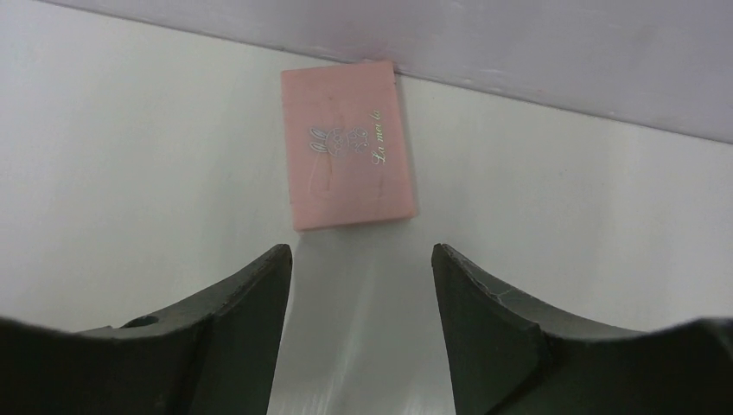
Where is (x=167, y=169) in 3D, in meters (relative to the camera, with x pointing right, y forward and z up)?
(-0.090, 0.170, 0.018)

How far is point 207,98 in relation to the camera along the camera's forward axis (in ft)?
0.581

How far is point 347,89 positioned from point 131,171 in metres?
0.105

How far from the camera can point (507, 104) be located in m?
0.179

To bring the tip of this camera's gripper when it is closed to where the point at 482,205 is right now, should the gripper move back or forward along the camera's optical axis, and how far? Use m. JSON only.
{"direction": "forward", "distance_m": 0.020}

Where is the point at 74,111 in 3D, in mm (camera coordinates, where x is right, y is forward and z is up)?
(-137, 174, 46)

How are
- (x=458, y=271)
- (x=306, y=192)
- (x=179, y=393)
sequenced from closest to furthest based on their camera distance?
(x=179, y=393)
(x=458, y=271)
(x=306, y=192)

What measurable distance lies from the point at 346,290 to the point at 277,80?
10.5 centimetres

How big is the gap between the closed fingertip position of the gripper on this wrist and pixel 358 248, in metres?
0.016

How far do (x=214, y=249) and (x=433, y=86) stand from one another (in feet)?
0.416

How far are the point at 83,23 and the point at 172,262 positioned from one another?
12.9cm

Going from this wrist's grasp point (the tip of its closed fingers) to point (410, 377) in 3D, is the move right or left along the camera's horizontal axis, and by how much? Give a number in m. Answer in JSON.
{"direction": "right", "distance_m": 0.021}

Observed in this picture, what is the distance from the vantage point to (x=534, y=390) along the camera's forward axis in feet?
0.198

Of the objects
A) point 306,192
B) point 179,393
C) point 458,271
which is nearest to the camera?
point 179,393

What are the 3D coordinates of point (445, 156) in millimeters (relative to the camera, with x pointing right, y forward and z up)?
(38, 174, 24)

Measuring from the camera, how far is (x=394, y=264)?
6.47 inches

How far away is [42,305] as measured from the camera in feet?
0.518

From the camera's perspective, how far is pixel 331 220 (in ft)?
0.520

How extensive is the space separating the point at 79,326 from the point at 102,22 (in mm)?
145

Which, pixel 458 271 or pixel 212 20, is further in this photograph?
pixel 212 20

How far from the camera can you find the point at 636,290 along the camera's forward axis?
6.46 inches

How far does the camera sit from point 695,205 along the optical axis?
17.2cm

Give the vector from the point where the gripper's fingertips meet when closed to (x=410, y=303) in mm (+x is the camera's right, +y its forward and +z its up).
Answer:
(21, 12, -24)

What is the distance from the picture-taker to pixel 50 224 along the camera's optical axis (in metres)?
0.164

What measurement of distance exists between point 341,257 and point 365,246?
0.012 metres

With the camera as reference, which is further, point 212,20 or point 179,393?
point 212,20

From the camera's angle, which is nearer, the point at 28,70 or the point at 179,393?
the point at 179,393
